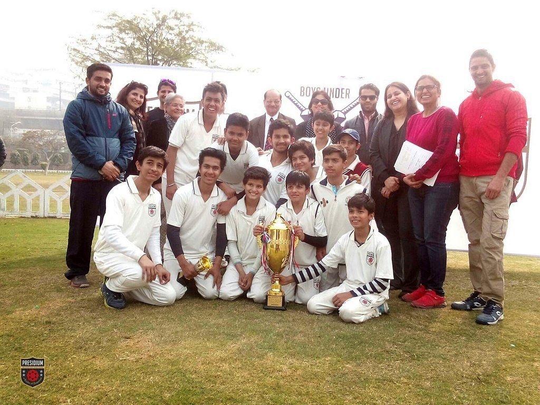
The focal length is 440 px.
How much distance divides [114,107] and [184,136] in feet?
2.23

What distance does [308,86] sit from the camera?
20.0 ft

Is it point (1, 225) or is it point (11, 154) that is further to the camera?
point (11, 154)

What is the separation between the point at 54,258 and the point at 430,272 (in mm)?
4010

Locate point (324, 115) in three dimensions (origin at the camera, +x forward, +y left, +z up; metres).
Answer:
(4.11, -0.51, 0.82)

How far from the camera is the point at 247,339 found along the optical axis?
2670 mm

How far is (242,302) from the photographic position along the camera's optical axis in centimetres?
358

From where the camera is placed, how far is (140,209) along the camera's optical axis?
3.48 m

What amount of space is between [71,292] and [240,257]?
1.43 meters

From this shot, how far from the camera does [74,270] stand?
390 centimetres

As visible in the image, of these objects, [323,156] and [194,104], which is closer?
[323,156]

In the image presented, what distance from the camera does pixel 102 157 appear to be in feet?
12.5

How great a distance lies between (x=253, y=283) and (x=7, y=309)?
5.98 feet

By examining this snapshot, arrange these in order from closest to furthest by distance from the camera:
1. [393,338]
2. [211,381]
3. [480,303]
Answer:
[211,381] → [393,338] → [480,303]

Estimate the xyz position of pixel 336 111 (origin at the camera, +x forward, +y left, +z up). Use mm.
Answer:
(6109, -934, 1281)

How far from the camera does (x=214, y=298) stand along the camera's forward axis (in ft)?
12.0

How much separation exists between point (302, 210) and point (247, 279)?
0.75 metres

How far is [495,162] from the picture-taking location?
3.28 metres

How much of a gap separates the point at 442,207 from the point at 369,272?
82 centimetres

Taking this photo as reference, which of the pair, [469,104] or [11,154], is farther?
[11,154]

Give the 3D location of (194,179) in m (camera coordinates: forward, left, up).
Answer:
(4.03, 0.69, 0.21)

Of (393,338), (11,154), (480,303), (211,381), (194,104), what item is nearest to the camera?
(211,381)

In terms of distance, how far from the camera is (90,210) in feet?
12.8
